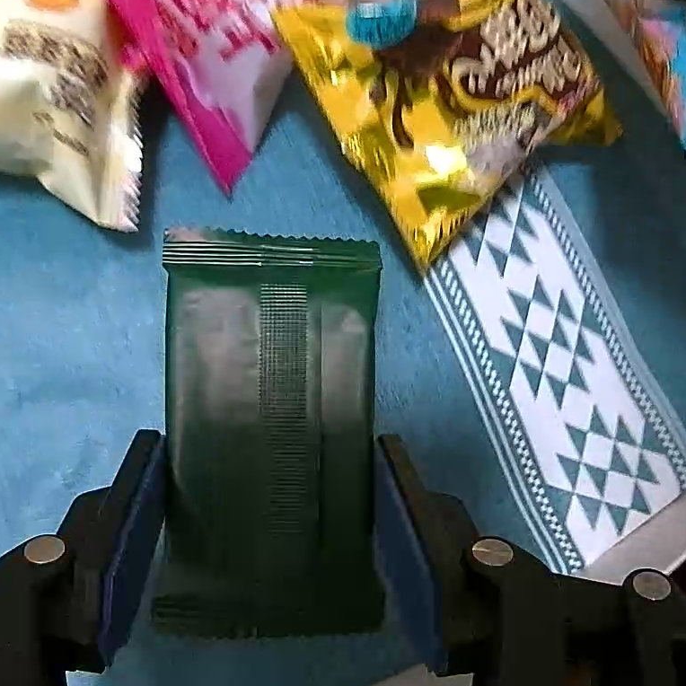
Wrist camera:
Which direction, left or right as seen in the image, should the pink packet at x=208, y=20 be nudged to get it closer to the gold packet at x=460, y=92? Right
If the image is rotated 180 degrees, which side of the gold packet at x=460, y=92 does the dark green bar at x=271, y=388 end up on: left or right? Right
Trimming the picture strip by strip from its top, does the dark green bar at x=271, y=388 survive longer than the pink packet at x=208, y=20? Yes
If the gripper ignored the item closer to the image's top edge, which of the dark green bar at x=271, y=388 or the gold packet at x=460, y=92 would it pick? The dark green bar
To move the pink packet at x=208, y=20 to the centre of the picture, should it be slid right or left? Right
